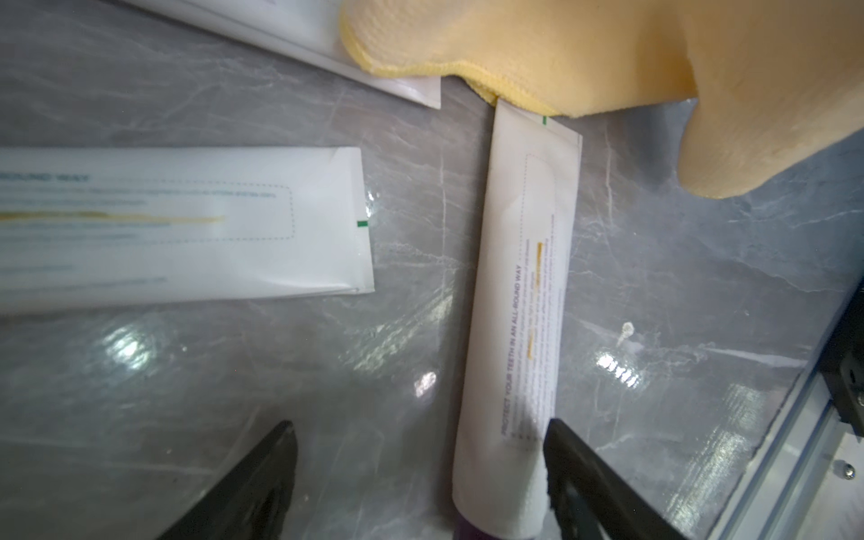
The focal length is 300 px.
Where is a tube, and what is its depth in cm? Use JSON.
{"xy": [519, 304], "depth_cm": 11.3}
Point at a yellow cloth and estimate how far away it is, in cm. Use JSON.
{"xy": [608, 56], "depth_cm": 11.7}
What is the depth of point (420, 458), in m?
0.115
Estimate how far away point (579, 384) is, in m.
0.143
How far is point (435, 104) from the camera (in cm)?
11.8
